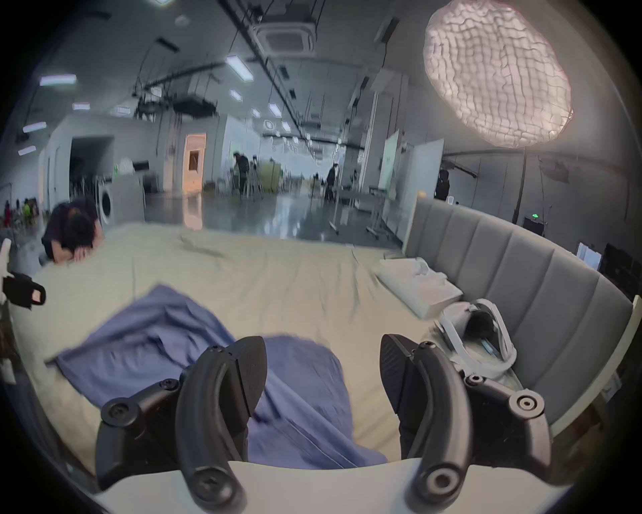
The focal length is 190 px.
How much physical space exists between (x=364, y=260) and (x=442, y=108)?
7.57 meters

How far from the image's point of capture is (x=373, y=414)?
0.835ft

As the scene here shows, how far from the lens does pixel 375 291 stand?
0.65 meters

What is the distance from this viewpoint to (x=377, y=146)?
16.932 ft

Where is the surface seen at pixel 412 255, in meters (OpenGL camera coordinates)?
(0.514, 0.012, -0.992)

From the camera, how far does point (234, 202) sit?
4694 mm

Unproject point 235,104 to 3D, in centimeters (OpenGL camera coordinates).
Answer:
(-325.1, 584.8, -528.5)

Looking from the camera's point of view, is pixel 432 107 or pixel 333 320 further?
pixel 432 107

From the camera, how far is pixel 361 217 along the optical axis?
5.07 metres

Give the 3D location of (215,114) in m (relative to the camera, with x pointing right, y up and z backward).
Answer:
(-3.983, 5.427, -5.170)

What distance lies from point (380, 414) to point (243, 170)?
693.0cm

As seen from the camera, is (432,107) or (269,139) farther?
(269,139)

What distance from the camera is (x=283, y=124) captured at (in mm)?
6161

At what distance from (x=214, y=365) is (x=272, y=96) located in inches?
326.77

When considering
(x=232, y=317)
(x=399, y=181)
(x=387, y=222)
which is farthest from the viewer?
(x=387, y=222)

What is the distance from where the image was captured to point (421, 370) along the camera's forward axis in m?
0.07

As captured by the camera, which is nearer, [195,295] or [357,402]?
[357,402]

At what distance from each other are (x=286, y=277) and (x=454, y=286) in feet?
2.10

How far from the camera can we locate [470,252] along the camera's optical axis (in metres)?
0.56

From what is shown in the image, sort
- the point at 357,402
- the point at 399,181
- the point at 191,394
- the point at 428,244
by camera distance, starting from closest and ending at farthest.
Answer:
the point at 191,394, the point at 357,402, the point at 428,244, the point at 399,181

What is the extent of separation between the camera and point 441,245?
74.3 cm

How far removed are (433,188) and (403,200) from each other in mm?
1114

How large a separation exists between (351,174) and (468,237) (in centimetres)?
682.7
